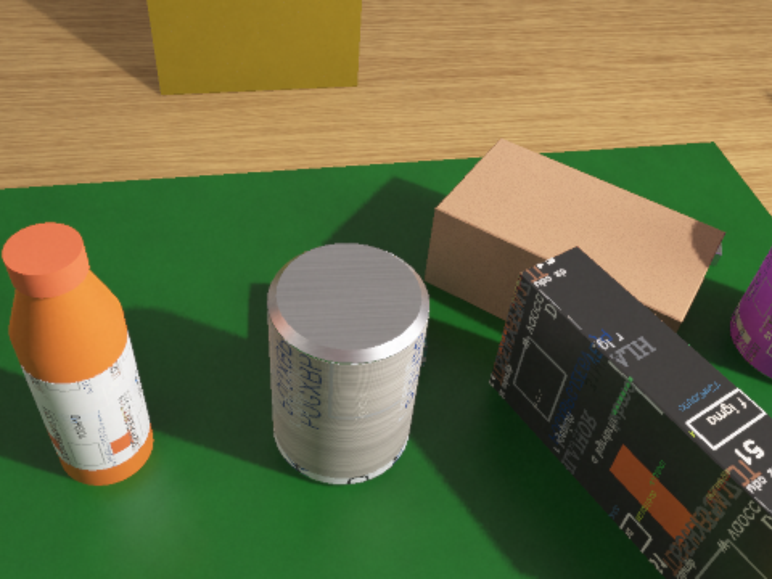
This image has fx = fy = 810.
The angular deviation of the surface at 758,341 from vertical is 0 degrees.
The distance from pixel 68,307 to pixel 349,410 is 128 millimetres.
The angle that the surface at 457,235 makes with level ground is 90 degrees.
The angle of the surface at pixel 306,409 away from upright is 0 degrees.
